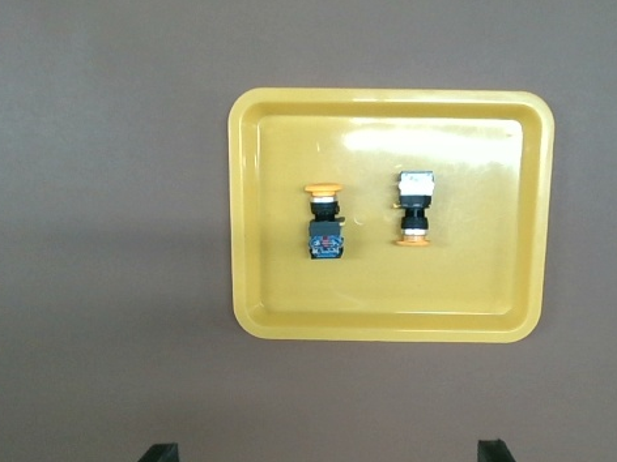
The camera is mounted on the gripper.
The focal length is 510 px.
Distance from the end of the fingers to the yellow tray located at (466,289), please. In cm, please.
42.5 cm
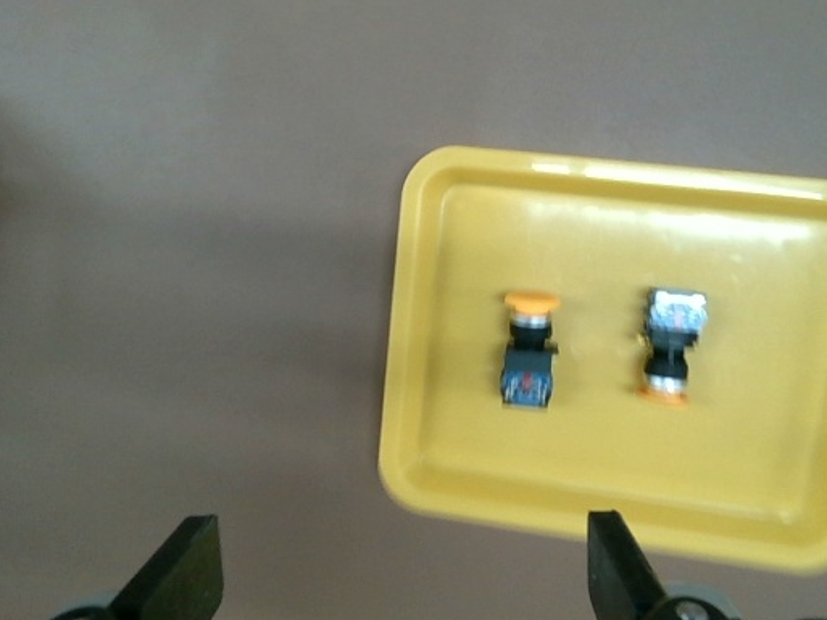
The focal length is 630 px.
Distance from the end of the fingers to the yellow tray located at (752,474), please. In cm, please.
37.4 cm
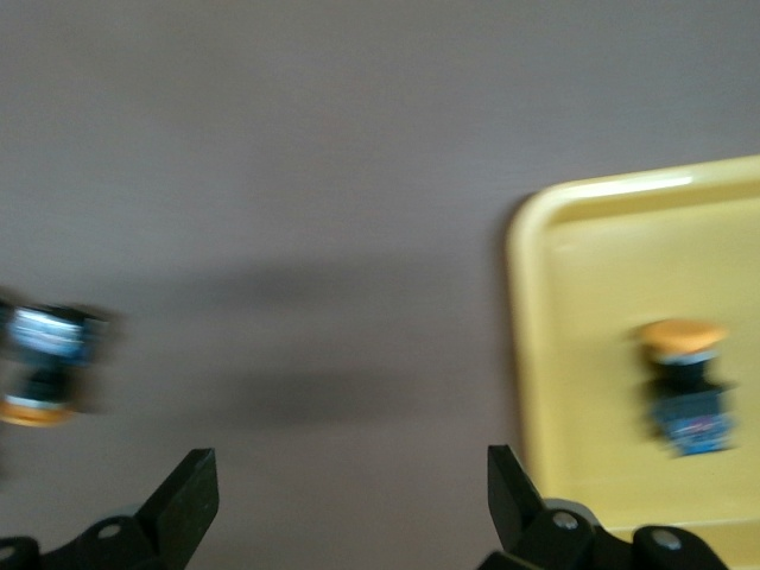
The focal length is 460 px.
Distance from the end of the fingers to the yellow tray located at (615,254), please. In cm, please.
22.5 cm
